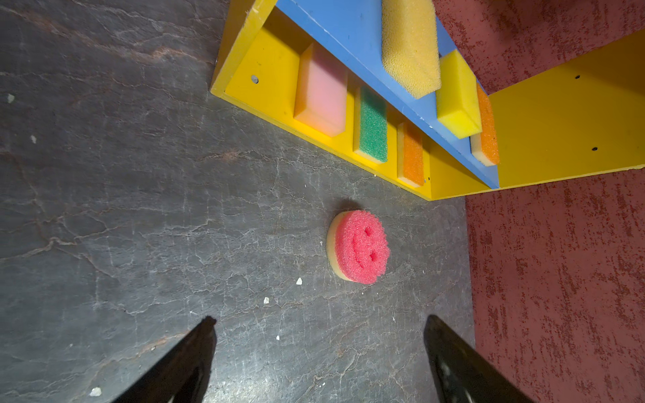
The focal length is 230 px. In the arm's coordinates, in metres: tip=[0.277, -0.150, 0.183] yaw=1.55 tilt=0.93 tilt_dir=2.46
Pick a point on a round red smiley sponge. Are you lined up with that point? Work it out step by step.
Round red smiley sponge: pixel (357, 242)
Going straight down, the gripper lands at: (204, 287)
Offset right in the image ≈ 0.187 m
Offset up in the image ≈ 0.045 m
Image right, in the arm's axes = (cos(yaw), sin(yaw)) = (cos(1.55), sin(1.55)) = (0.021, 1.000)
Image up, in the arm's axes = (-sin(yaw), cos(yaw)) = (-1.000, 0.021)
Move = offset right × image right + offset up × image up = 0.187 × (0.021, 1.000) + 0.045 × (-1.000, 0.021) = (-0.041, 0.188) m
Goal = tip + move = (0.277, -0.150) + (-0.041, 0.188) = (0.236, 0.038) m
Length of the move = √((-0.041)² + 0.188²) = 0.192 m
Lined up (within 0.02 m)? 0.192 ≥ 0.02, so no
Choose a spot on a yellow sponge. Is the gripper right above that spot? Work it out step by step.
Yellow sponge: pixel (411, 49)
Going straight down, the gripper lands at: (204, 287)
Offset right in the image ≈ 0.113 m
Offset up in the image ≈ 0.202 m
Image right, in the arm's axes = (cos(yaw), sin(yaw)) = (cos(1.55), sin(1.55)) = (0.021, 1.000)
Image up, in the arm's axes = (-sin(yaw), cos(yaw)) = (-1.000, 0.021)
Move = offset right × image right + offset up × image up = 0.113 × (0.021, 1.000) + 0.202 × (-1.000, 0.021) = (-0.200, 0.117) m
Goal = tip + move = (0.277, -0.150) + (-0.200, 0.117) = (0.077, -0.033) m
Length of the move = √((-0.200)² + 0.117²) = 0.232 m
Lined up (within 0.02 m)? 0.232 ≥ 0.02, so no
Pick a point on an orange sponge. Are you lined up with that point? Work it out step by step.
Orange sponge: pixel (484, 150)
Going straight down, the gripper lands at: (204, 287)
Offset right in the image ≈ 0.342 m
Offset up in the image ≈ 0.175 m
Image right, in the arm's axes = (cos(yaw), sin(yaw)) = (cos(1.55), sin(1.55)) = (0.021, 1.000)
Image up, in the arm's axes = (-sin(yaw), cos(yaw)) = (-1.000, 0.021)
Move = offset right × image right + offset up × image up = 0.342 × (0.021, 1.000) + 0.175 × (-1.000, 0.021) = (-0.168, 0.346) m
Goal = tip + move = (0.277, -0.150) + (-0.168, 0.346) = (0.109, 0.196) m
Length of the move = √((-0.168)² + 0.346²) = 0.385 m
Lined up (within 0.02 m)? 0.385 ≥ 0.02, so no
